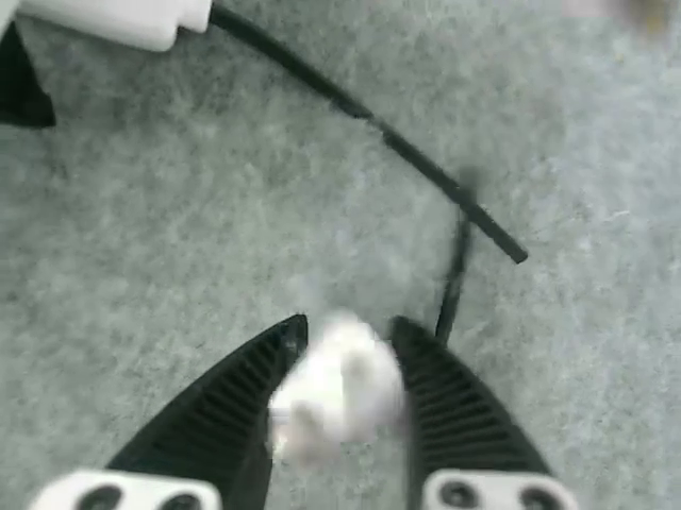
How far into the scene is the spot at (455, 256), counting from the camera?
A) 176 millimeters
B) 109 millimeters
A) 176 millimeters
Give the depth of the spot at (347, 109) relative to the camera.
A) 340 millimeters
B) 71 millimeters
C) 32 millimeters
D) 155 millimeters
D) 155 millimeters
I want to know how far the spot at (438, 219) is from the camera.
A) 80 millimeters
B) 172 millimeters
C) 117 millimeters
B) 172 millimeters
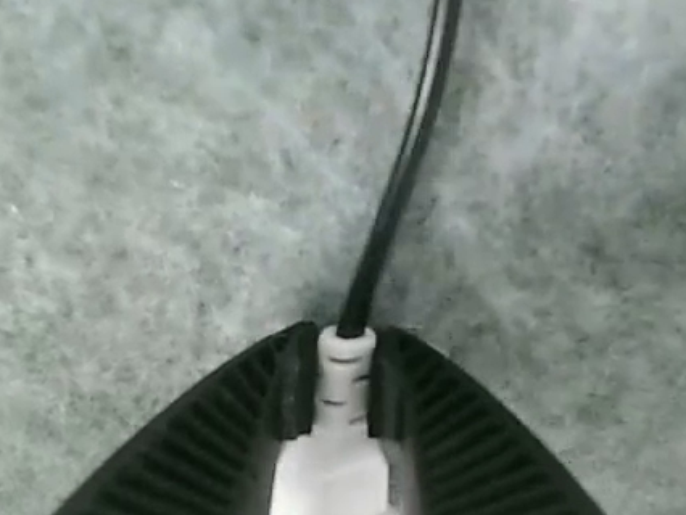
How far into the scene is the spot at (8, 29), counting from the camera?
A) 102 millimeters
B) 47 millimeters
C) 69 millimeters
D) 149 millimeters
A) 102 millimeters
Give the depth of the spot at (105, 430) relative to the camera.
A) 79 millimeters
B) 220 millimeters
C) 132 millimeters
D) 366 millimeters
C) 132 millimeters
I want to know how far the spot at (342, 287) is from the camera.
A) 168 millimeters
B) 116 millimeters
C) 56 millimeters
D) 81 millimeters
B) 116 millimeters
